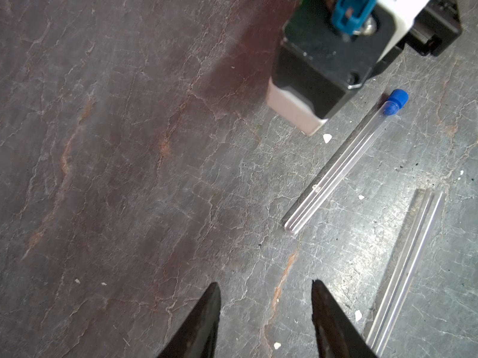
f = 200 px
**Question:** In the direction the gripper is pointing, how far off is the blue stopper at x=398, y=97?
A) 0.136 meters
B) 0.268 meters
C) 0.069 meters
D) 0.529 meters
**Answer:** A)

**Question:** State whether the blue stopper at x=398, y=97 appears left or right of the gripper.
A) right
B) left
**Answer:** A)

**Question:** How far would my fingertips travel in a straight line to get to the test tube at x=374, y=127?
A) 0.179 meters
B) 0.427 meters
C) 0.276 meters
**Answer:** A)

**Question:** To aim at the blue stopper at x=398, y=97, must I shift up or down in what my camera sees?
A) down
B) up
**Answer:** B)

